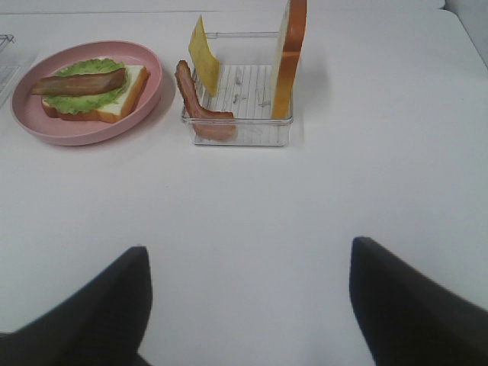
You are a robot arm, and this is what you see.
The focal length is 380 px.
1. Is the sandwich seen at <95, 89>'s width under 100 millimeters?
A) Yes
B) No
B
